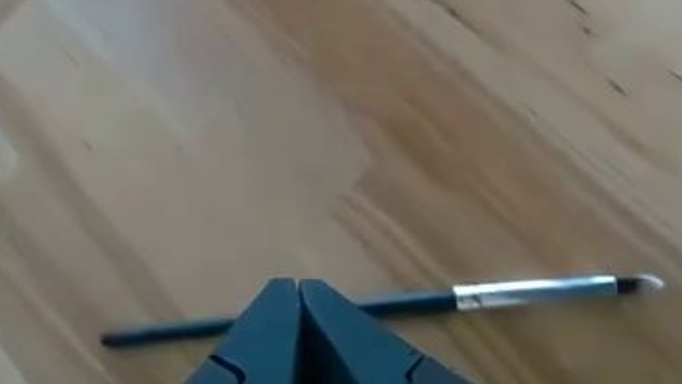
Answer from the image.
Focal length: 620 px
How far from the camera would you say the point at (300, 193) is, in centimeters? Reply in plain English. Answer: Its depth is about 19.1cm.
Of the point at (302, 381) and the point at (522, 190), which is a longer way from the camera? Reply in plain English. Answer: Farther: the point at (522, 190)
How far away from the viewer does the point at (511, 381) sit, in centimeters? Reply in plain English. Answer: It's about 17.4cm away.
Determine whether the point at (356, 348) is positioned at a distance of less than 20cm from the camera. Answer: Yep.
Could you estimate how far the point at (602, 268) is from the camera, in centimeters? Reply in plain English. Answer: Around 17.9cm.
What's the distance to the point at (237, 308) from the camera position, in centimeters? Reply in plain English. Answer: Close to 18.4cm.
